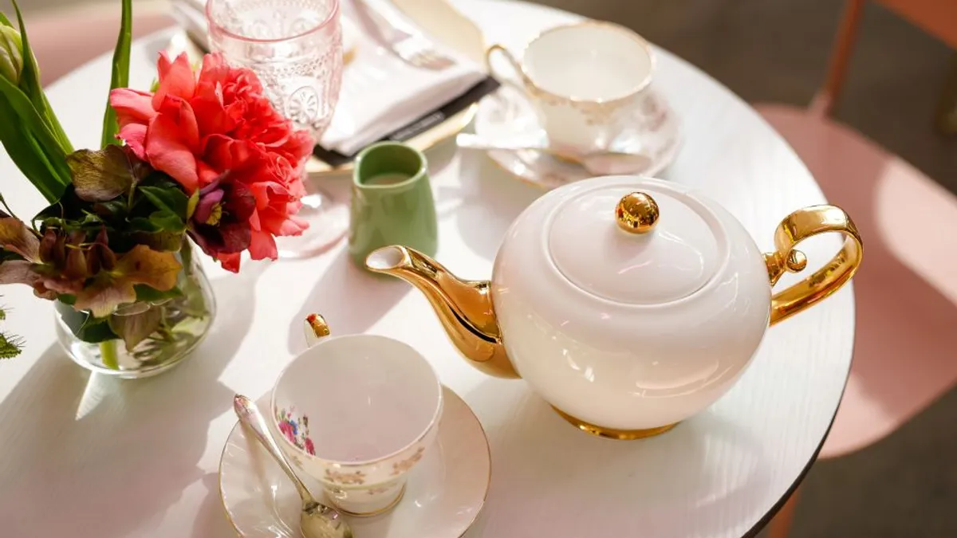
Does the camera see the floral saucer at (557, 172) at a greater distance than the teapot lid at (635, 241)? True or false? true
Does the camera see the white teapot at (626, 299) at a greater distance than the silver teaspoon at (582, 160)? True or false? false
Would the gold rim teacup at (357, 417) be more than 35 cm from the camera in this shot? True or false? true
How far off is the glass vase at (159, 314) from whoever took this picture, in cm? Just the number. 74.1
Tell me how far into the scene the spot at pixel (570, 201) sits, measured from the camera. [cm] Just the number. 72.2
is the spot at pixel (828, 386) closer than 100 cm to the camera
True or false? true
